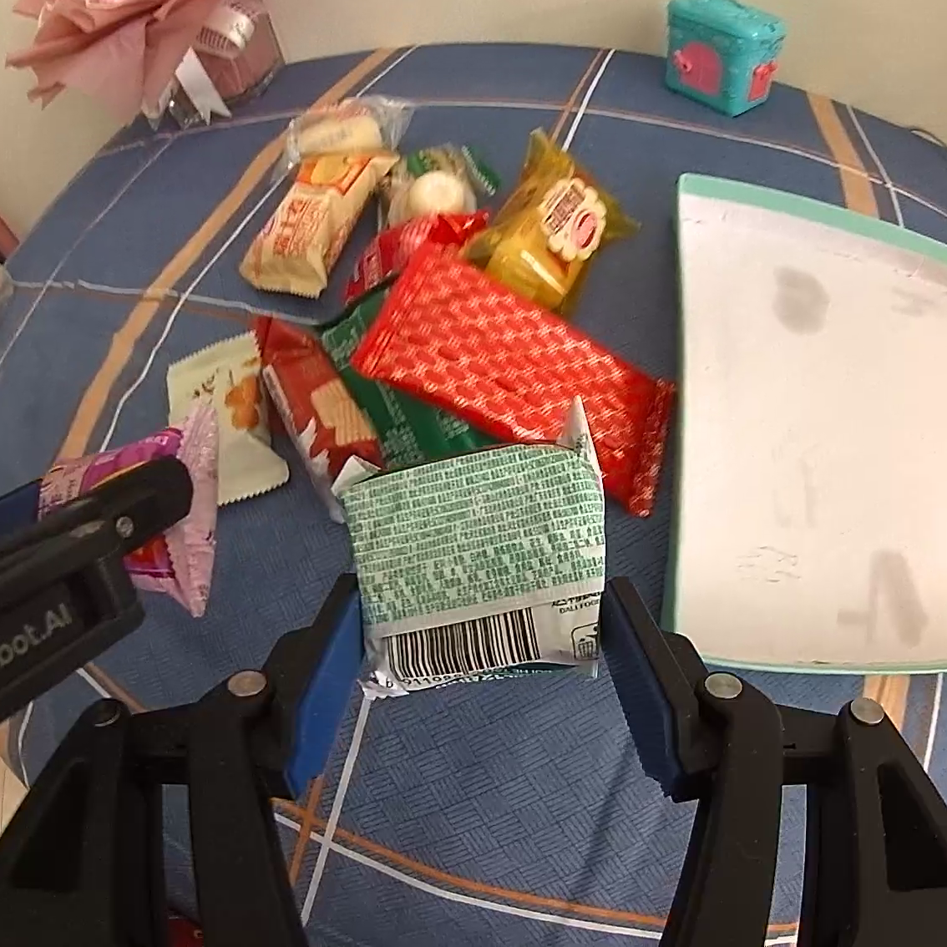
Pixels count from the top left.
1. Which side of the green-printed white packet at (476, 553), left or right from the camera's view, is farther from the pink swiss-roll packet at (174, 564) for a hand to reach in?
Right
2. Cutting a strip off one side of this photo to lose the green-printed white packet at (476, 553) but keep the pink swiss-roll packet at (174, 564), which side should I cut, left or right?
Right
